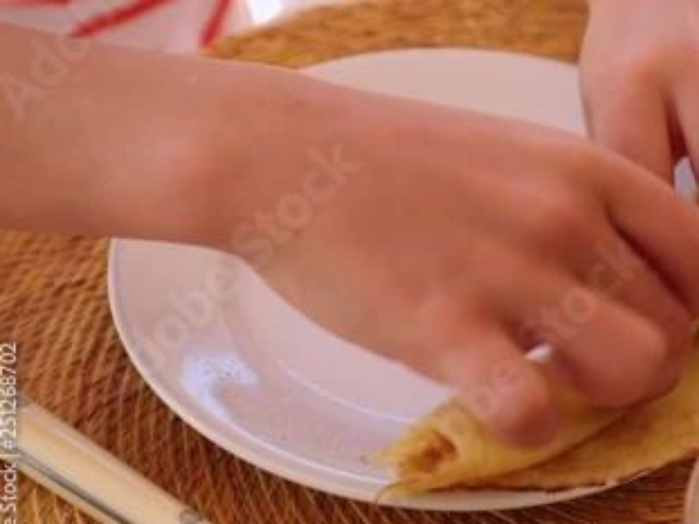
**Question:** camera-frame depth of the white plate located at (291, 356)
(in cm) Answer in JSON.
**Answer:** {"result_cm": 68.6}

